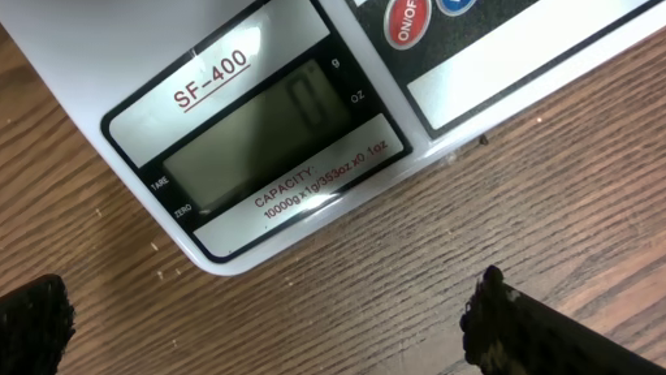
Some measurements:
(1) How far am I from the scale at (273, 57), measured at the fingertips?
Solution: 2.3 inches.
